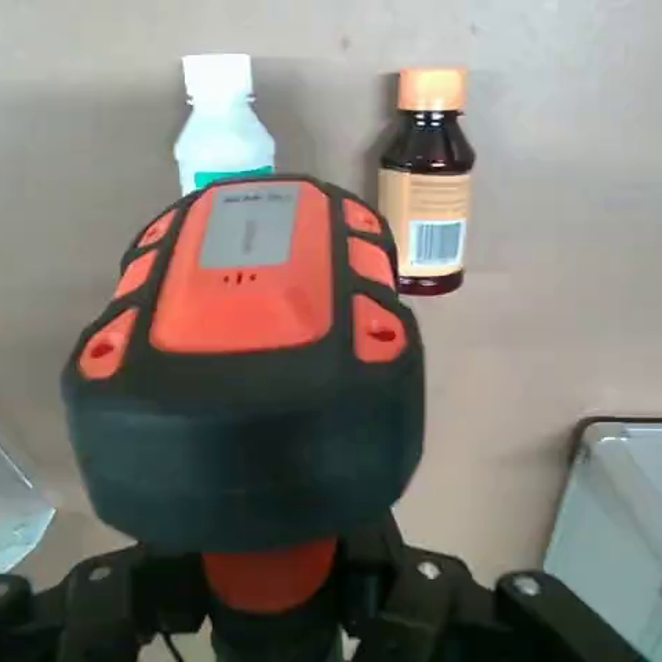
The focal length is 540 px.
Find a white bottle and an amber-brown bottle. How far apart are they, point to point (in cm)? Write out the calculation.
White bottle: at (224, 144), depth ≈ 22.6 cm
Amber-brown bottle: at (426, 162), depth ≈ 22.9 cm
Difference across the image ≈ 8.7 cm
Depth difference = 22.9 − 22.6 = 0.3 cm
Total distance = √(difference across the image² + depth difference²) = √(8.7² + 0.3²) = 8.7 cm
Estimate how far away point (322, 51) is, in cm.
24.3
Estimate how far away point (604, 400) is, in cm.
33.3
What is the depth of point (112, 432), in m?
0.074
